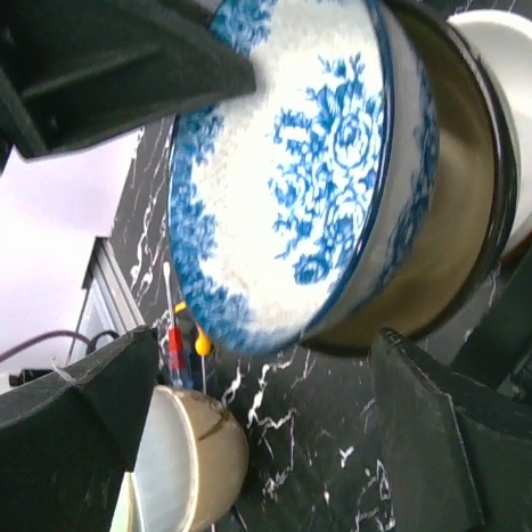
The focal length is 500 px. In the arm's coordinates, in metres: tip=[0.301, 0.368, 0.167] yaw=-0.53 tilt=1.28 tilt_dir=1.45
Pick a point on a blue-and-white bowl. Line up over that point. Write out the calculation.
Blue-and-white bowl: at (304, 160)
Where the gripper would land: (262, 336)
Gap right in the picture ≈ 0.011 m
Gap up in the picture ≈ 0.056 m
Picture right, in the arm's axes = (cos(yaw), sin(yaw)) = (cos(-0.53), sin(-0.53)) = (0.863, -0.506)
Picture up, in the arm's axes = (-sin(yaw), cos(yaw)) = (0.506, 0.863)
Move = gap right * picture right + gap up * picture up = 0.011 * (0.863, -0.506) + 0.056 * (0.506, 0.863) = (0.038, 0.043) m
Goal = tip + move = (0.301, 0.368) + (0.038, 0.043) = (0.339, 0.411) m
Distance to move = sqrt(0.038^2 + 0.043^2) = 0.057 m
Lined up already (within 0.02 m)? 0.057 >= 0.02, so no
